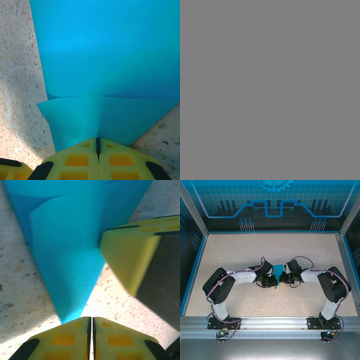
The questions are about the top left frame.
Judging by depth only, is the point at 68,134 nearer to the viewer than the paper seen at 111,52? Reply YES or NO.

NO

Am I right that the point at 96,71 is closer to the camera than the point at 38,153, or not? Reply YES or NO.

YES

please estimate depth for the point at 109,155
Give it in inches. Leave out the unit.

2.6

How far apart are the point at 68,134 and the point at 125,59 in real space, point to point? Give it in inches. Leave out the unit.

2.7

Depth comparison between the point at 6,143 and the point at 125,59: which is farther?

point at 6,143

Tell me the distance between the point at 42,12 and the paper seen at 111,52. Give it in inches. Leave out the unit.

2.5

